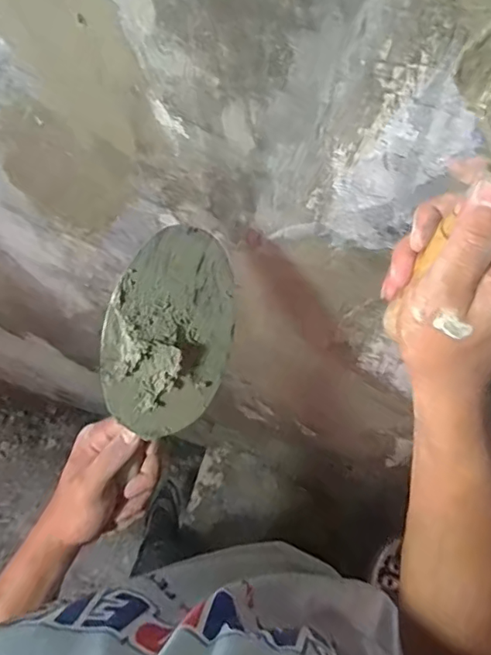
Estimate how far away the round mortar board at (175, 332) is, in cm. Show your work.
Edges: (193, 227), (141, 439)
Physical size ≈ 17.6 cm
Size in the image = √((193 - 141)² + (439 - 227)²) = 218 px
Focal length ≈ 520 px
Depth = focal length · physical size / size in the image = 520 · 17.6 / 218 = 42.0 cm
